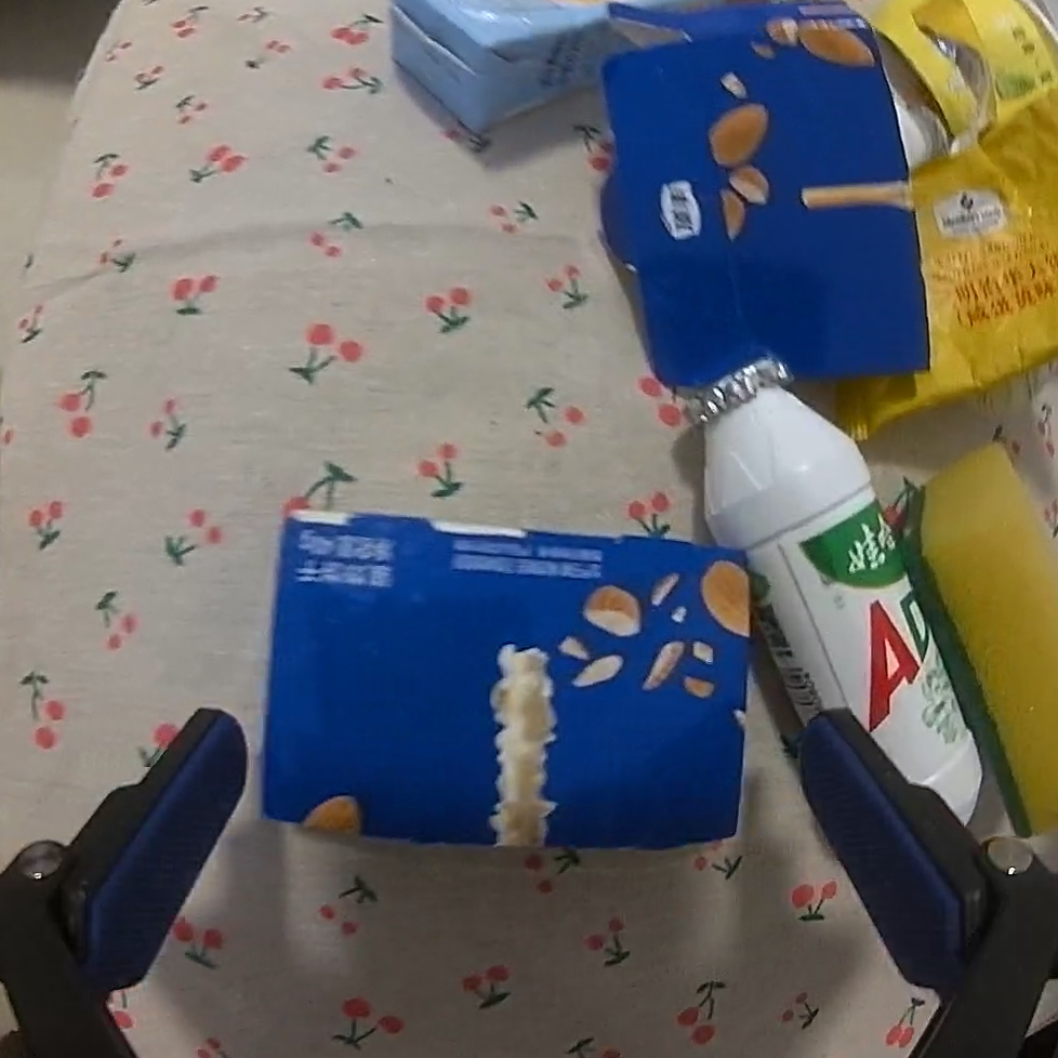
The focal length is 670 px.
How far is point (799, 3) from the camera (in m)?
0.118
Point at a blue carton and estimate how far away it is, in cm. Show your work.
Position in the image: (467, 687)
Edges: (495, 844), (521, 530)
Span in the image = √((521 − 495)² + (844 − 530)²) = 315 px
Physical span ≈ 5.7 cm
Depth = focal length × physical span ÷ span in the image = 670 × 5.7 ÷ 315 = 12.1 cm
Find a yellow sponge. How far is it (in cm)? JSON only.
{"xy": [990, 559], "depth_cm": 10.9}
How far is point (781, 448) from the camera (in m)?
0.125
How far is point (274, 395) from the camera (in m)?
0.144
